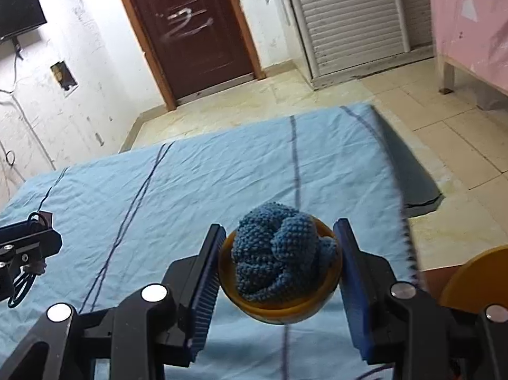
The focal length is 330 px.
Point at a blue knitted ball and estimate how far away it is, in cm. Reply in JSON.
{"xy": [280, 257], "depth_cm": 9.3}
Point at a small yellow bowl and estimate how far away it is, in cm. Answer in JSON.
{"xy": [297, 309], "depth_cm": 8.9}
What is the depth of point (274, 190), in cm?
26.7
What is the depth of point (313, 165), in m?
0.28
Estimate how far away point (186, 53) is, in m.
2.57
